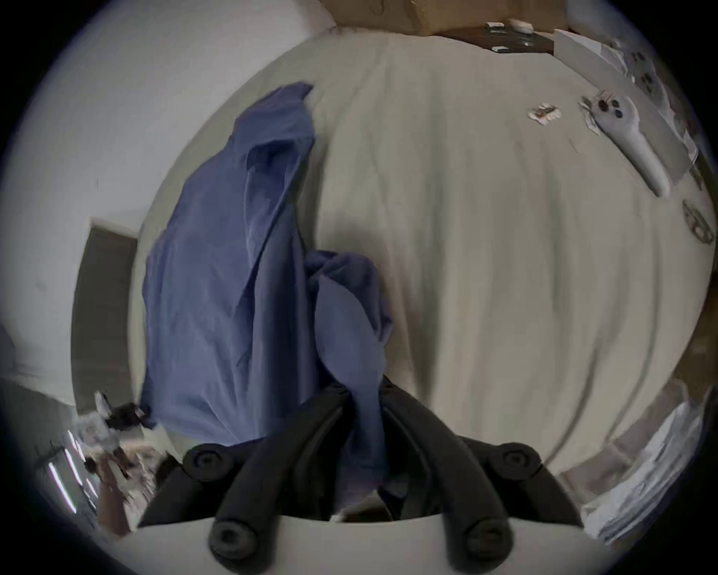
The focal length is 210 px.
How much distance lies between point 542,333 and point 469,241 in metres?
0.081

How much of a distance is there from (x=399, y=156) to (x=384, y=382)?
175 mm

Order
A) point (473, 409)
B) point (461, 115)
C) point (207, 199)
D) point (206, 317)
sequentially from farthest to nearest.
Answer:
1. point (207, 199)
2. point (206, 317)
3. point (461, 115)
4. point (473, 409)

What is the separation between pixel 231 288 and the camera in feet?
0.628

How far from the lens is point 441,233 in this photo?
13.9 cm

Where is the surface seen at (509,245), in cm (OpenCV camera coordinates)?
(10.3, -2.9, 12.0)

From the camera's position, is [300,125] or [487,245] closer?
[487,245]

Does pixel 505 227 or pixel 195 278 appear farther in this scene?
pixel 195 278

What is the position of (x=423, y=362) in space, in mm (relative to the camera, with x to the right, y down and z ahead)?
(43, 49, 131)

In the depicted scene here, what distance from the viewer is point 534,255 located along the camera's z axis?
112 millimetres

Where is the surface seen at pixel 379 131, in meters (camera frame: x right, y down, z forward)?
(0.021, -0.155, 0.174)

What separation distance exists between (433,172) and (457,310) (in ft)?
0.359

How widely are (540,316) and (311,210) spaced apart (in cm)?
20.4

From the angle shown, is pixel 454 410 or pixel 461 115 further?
pixel 461 115

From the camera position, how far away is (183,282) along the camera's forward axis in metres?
0.226

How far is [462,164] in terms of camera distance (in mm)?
140

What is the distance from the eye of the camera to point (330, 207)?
17.8 centimetres

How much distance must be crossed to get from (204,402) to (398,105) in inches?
15.80

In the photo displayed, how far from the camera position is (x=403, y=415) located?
70 millimetres

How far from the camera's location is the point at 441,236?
5.48 inches

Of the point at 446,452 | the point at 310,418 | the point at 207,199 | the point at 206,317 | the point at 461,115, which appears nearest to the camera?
the point at 446,452

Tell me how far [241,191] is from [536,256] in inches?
11.70

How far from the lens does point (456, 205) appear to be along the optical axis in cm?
13.8
